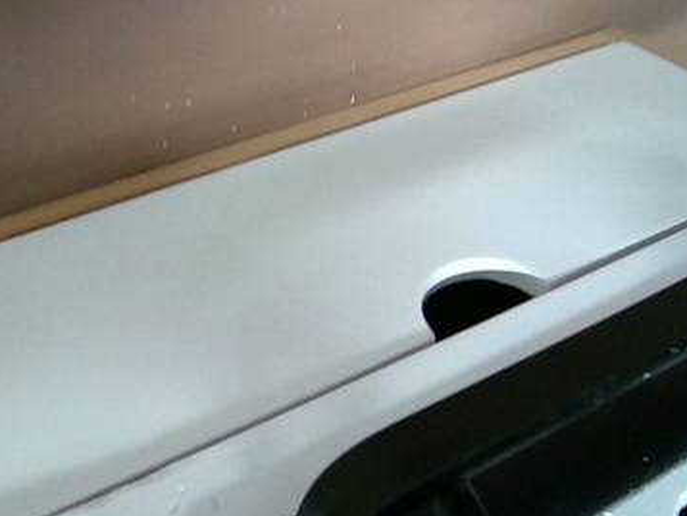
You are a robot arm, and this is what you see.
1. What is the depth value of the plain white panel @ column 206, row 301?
23.2 centimeters
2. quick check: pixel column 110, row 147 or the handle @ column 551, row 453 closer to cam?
the handle @ column 551, row 453
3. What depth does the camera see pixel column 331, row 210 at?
26.6 centimeters
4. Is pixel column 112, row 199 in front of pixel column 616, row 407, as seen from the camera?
no
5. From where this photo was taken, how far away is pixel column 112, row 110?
24.0 centimeters
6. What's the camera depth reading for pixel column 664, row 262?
24.3 centimeters
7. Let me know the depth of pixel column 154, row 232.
25.3 centimeters
